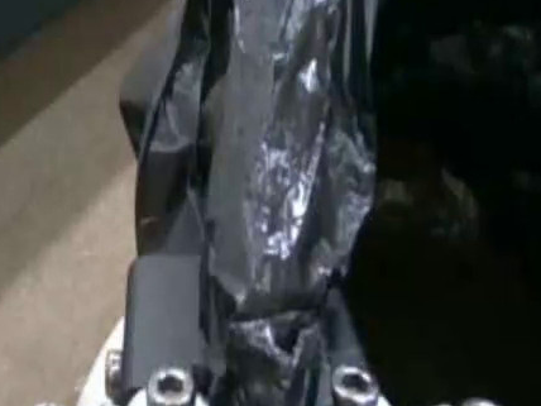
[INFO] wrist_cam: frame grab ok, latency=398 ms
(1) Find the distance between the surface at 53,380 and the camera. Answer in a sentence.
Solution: The surface at 53,380 lies at roughly 22.1 inches from the camera.
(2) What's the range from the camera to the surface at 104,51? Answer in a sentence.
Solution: From where the picture was taken, the surface at 104,51 is about 36.1 inches away.
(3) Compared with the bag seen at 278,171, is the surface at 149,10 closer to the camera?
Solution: No.
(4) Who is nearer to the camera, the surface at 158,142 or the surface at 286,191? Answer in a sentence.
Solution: Between the surface at 158,142 and the surface at 286,191, the one closer to the camera is the surface at 286,191.
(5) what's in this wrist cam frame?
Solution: Crumpled, shiny black plastic above a gripper mount with metal bolts, with a tan surface on the left and a very dark area on the right.
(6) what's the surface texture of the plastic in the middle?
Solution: It's wrinkled and glossy, with bright highlights on the creases.
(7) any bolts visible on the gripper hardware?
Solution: Yes, there are metal socket-head bolts along the bottom edge.
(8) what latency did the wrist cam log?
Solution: 398 ms
